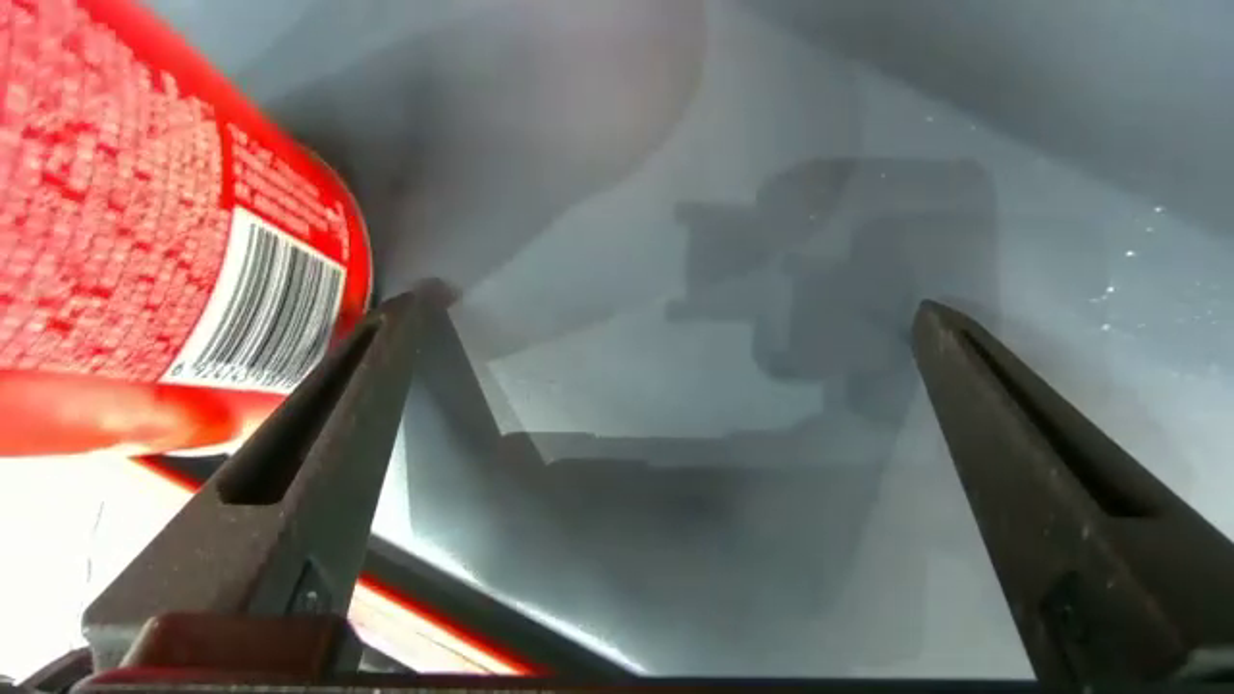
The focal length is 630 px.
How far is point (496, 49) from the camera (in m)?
0.131
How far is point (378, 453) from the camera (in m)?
0.103
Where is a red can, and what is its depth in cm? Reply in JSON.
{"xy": [155, 213], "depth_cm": 7.8}
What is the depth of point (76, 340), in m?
0.075
